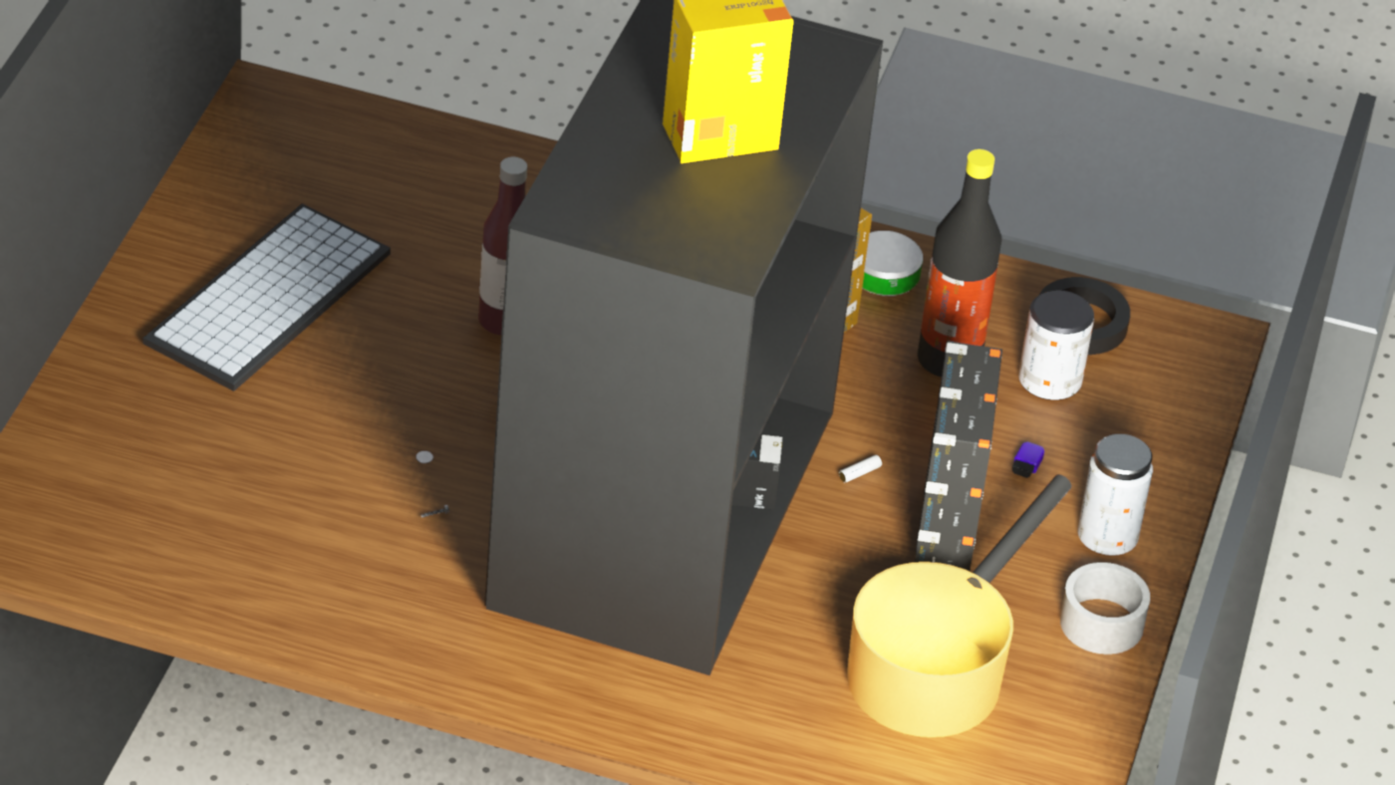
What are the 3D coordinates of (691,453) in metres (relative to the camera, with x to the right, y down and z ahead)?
(-0.007, 0.063, 4.467)

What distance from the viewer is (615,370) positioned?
4.426m

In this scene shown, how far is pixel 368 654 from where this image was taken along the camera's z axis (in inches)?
183.21

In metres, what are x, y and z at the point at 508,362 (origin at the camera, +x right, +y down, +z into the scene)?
(-0.193, -0.031, 4.468)

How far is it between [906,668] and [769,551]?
1.006 feet

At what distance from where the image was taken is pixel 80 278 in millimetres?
4993

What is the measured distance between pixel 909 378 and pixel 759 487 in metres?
0.303

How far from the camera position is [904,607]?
15.491ft

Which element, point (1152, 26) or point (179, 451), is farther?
point (1152, 26)

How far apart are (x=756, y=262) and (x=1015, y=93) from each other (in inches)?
82.27

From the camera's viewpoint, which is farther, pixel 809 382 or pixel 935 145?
pixel 935 145

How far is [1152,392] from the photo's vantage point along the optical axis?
5.057 m

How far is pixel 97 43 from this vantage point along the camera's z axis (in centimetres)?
483.7

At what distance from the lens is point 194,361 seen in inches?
194.84

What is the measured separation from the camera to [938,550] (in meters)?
4.767

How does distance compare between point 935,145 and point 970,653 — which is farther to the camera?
point 935,145

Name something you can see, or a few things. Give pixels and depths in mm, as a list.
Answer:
- bottle (962, 269): 4934 mm

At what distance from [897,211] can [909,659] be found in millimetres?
1551
